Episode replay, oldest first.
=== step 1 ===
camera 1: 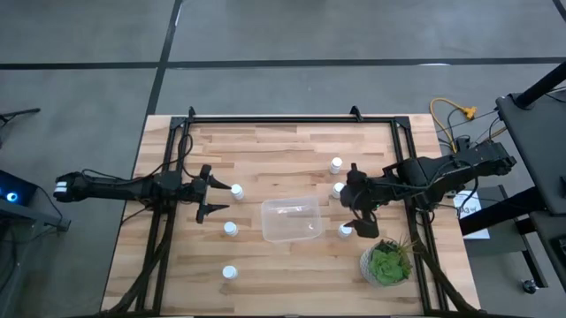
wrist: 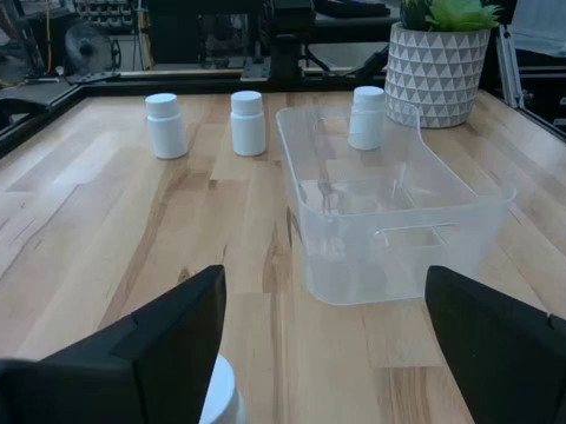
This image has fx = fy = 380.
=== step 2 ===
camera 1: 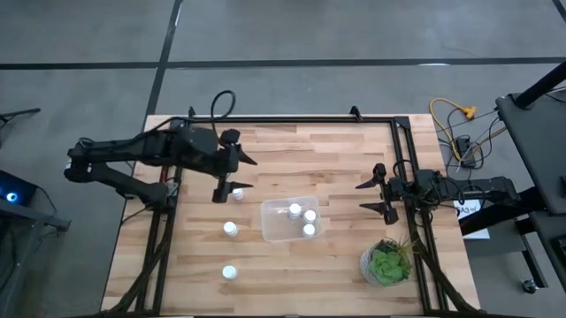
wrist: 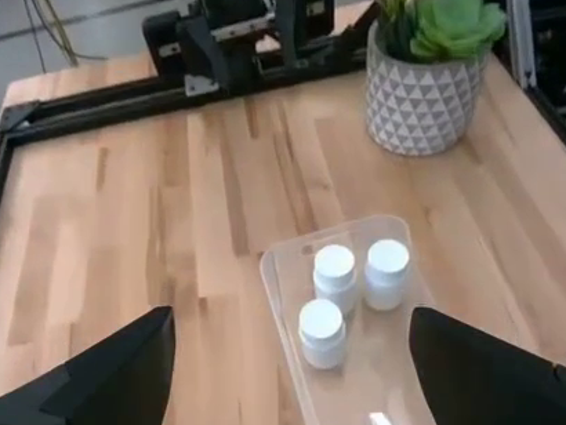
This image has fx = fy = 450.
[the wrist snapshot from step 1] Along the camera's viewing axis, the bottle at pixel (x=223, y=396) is 13.0 cm out.
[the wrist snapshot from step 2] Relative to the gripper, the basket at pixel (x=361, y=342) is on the right.
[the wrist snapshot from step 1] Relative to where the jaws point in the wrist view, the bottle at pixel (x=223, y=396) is 4.7 cm down.
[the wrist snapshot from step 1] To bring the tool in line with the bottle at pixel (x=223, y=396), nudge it left.
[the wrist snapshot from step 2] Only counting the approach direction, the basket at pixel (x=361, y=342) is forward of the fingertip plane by 32.4 cm.
